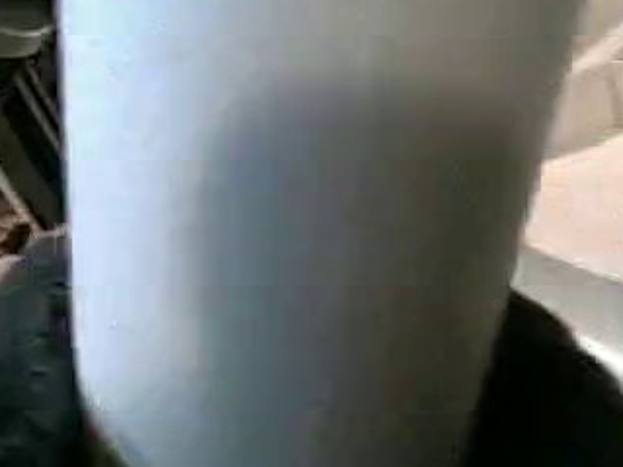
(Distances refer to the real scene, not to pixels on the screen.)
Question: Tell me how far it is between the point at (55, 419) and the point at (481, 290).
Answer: Straight line: 4 centimeters.

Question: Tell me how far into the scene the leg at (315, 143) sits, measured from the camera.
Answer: The camera is 6 centimeters from the leg at (315, 143).

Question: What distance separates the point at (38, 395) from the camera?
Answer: Approximately 7 centimeters.

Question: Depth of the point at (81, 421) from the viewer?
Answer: Its depth is about 7 centimeters.

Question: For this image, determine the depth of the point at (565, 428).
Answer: Roughly 8 centimeters.

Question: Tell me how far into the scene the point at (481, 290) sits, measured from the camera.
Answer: It's 7 centimeters away.

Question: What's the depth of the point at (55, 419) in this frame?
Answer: I'd estimate 7 centimeters.

